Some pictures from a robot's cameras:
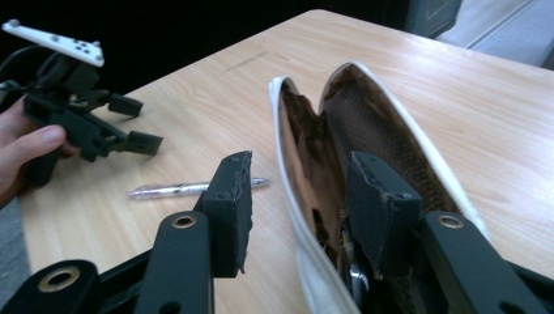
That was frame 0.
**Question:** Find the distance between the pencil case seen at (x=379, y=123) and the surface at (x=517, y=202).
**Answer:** approx 15.3 centimeters

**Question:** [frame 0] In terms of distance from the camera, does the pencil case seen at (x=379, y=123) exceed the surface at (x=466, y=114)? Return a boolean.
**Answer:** False

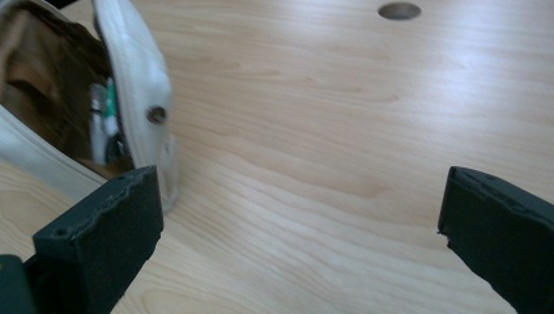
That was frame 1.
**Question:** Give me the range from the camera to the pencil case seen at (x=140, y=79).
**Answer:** Its depth is about 14.4 centimeters.

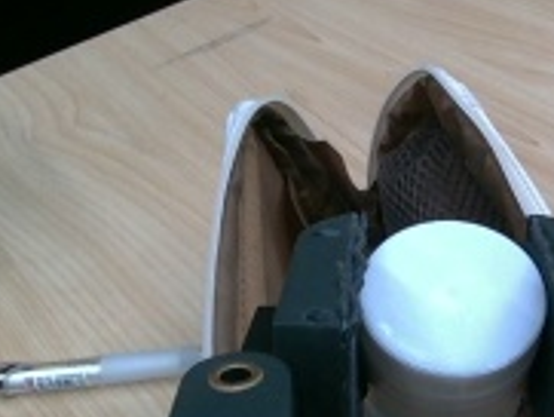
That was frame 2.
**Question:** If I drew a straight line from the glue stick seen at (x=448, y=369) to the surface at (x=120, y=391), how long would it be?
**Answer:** Just about 21.7 centimeters.

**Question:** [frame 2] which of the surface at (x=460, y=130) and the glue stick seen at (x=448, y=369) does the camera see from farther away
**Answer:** I think the surface at (x=460, y=130).

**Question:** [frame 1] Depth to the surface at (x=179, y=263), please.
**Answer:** That's 17.8 centimeters.

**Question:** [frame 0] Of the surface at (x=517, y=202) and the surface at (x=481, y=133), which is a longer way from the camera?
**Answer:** The surface at (x=481, y=133).

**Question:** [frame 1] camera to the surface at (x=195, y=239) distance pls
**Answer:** Estimated at 18.7 centimeters.

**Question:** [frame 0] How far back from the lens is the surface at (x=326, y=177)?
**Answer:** Its depth is about 27.7 centimeters.

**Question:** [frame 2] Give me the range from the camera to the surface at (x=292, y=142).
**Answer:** Somewhere near 25.4 centimeters.

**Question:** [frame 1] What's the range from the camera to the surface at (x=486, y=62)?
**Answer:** I'd estimate 26.2 centimeters.

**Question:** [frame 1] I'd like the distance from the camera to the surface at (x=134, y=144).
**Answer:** Close to 15.2 centimeters.

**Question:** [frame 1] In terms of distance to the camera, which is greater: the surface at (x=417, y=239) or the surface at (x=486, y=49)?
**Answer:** The surface at (x=486, y=49) is further away.

